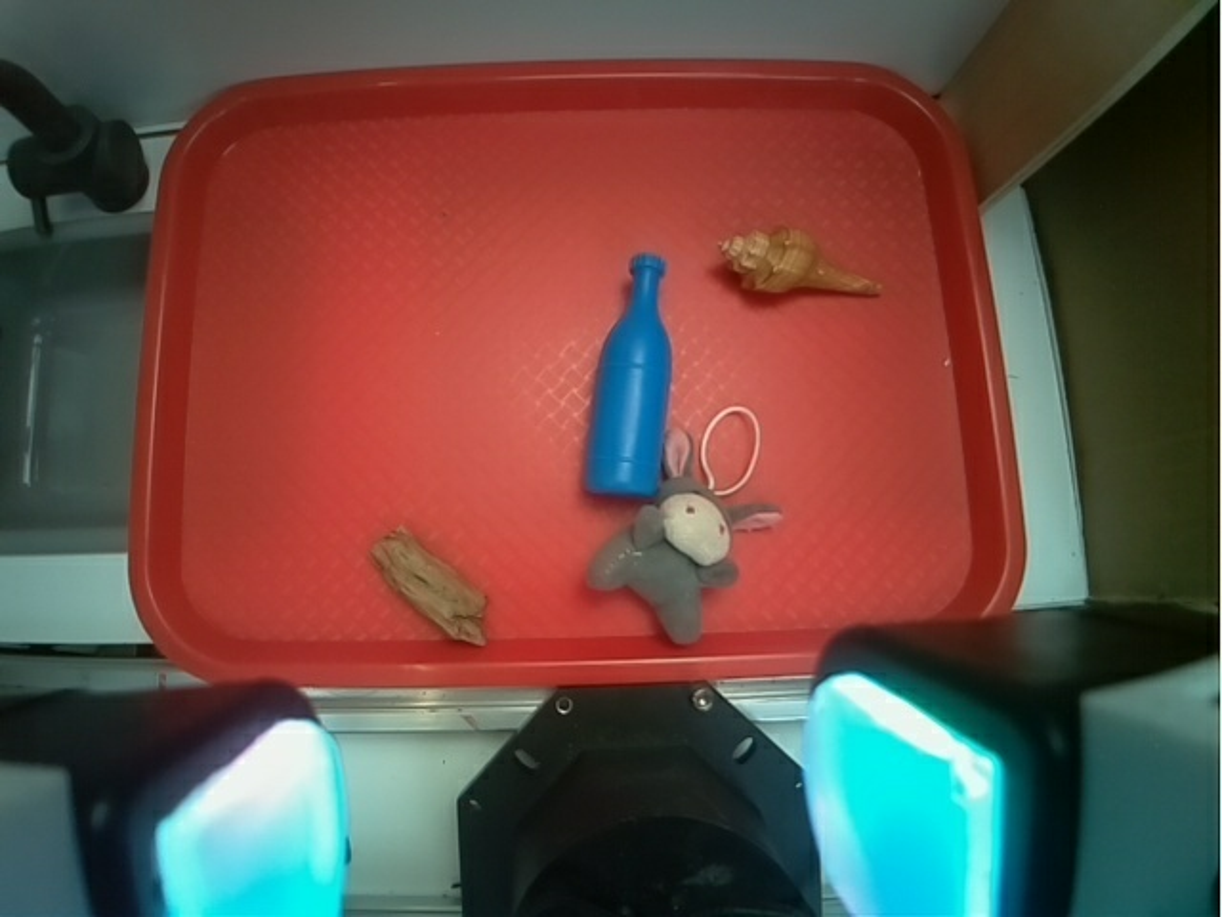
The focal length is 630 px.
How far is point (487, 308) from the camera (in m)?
0.298
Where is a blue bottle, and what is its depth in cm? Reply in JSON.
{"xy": [631, 383], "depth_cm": 26.8}
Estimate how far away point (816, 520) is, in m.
0.291
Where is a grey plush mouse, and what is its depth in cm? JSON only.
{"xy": [678, 541], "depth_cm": 25.2}
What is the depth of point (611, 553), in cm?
25.8
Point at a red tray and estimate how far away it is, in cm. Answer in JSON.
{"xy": [163, 383], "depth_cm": 27.9}
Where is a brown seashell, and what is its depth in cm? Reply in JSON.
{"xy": [793, 264], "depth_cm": 27.9}
